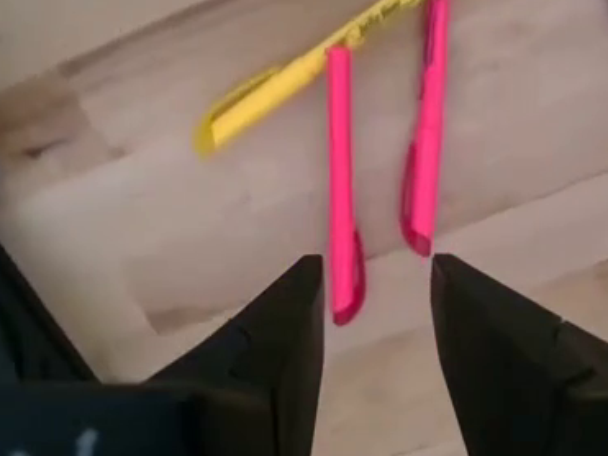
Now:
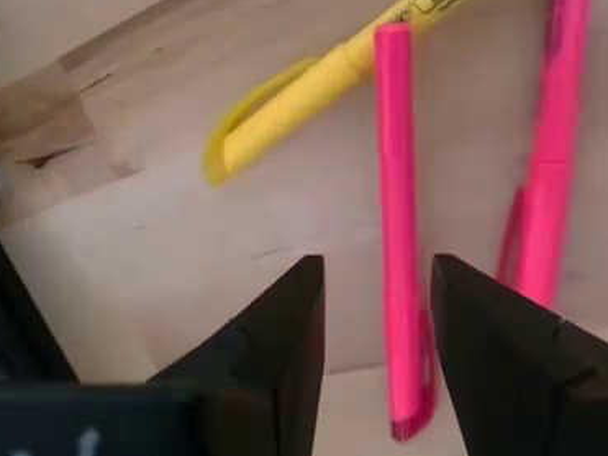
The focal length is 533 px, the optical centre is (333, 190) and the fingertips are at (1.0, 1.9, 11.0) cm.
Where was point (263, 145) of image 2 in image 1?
[244, 127]
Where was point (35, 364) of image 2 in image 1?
[34, 325]
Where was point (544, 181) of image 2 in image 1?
[428, 141]
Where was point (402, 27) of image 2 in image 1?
[344, 48]
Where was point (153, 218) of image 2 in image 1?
[143, 189]
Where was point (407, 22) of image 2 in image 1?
[345, 45]
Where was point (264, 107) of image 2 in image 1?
[243, 100]
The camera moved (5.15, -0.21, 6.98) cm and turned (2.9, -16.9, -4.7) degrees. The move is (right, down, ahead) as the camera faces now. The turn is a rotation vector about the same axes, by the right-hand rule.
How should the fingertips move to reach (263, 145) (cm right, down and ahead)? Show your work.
Match in image 1: (244, 127)
Lens distortion: small
Corrected for the turn = (244, 127) rotated by (-2.9, 16.9, 4.7) degrees = (407, 154)
Disparity in x = 407 - 263 = 144 px
Pixels from centre = 407 - 333 = 74 px
Depth = (focal length * move right - pixels from centre * move ahead) / disparity = (533 * 5.15 - 74 * 6.98) / 144 = (2744.95 - 516.52) / 144 = 2228.43 / 144 = 15.5 cm
Right of the camera = (x - centre x) * depth / focal length = (263 - 333) * 15.5 / 533 = -2.0 cm
Down from the camera = (y - centre y) * depth / focal length = (145 - 190) * 15.5 / 533 = -1.3 cm
Offset = (right, down, depth) - fingertips = (-2.0, -1.3, 15.5) - (1.0, 1.9, 11.0) = (-3.0, -3.2, 4.5) cm
Would the fingertips close on that exact spot? no
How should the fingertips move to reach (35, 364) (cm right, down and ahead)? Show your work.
Match in image 1: (34, 325)
Lens distortion: small
Corrected for the turn = (34, 325) rotated by (-2.9, 16.9, 4.7) degrees = (204, 321)
Disparity in x = 204 - 35 = 169 px
Pixels from centre = 204 - 333 = -129 px
Depth = (focal length * move right - pixels from centre * move ahead) / disparity = (533 * 5.15 - (-129) * 6.98) / 169 = (2744.95 - (-900.42)) / 169 = 3645.37 / 169 = 21.6 cm
Right of the camera ~ -12.3 cm
Down from the camera ~ 7.1 cm
Offset = (right, down, depth) - fingertips = (-12.3, 7.1, 21.6) - (1.0, 1.9, 11.0) = (-13.3, 5.2, 10.6) cm
Would the fingertips close on that exact spot? no
